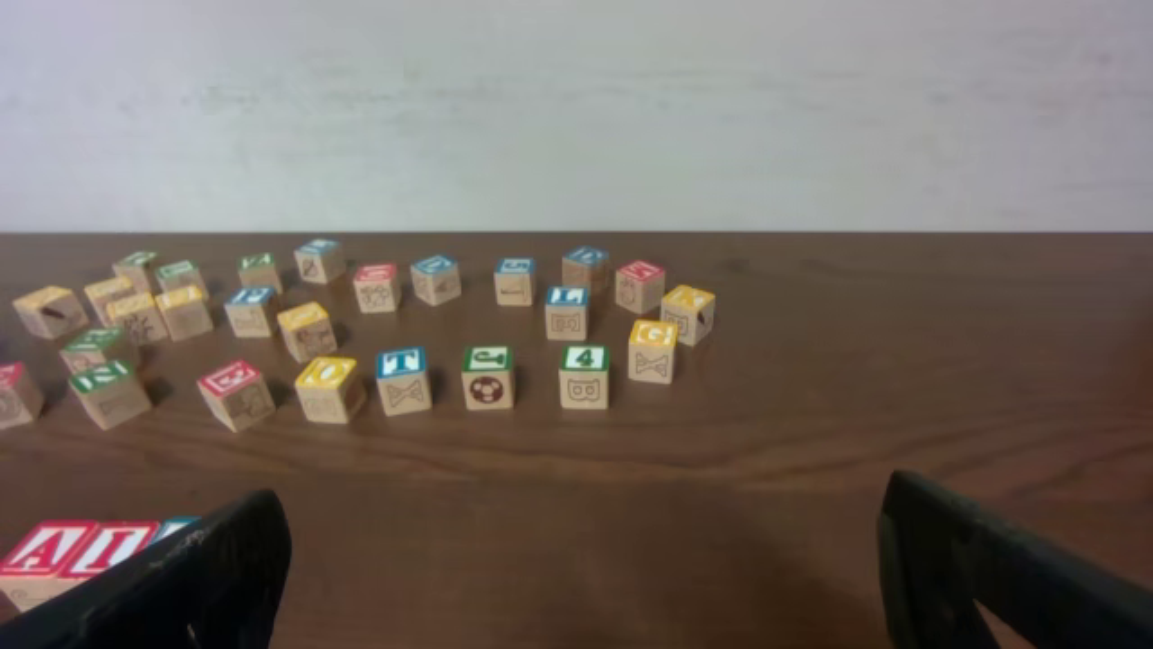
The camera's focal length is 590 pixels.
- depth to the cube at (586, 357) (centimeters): 37.2
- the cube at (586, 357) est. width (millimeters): 29
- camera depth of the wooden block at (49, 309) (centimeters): 46.1
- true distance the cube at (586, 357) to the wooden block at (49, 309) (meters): 0.436
